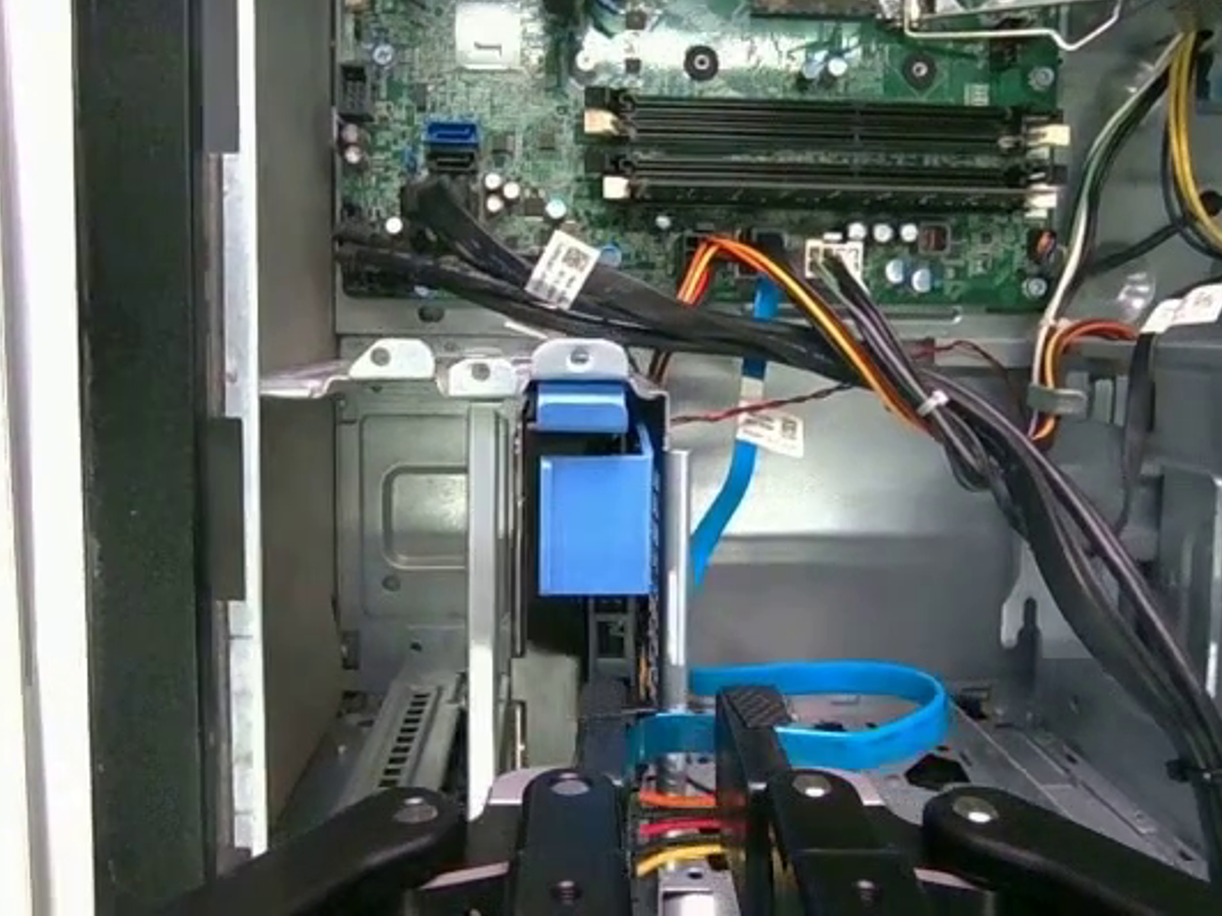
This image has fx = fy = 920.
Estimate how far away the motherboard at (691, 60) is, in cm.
31.5
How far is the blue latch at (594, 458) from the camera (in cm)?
17.4
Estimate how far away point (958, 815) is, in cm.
10.4
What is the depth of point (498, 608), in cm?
17.7
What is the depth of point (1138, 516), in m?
0.272
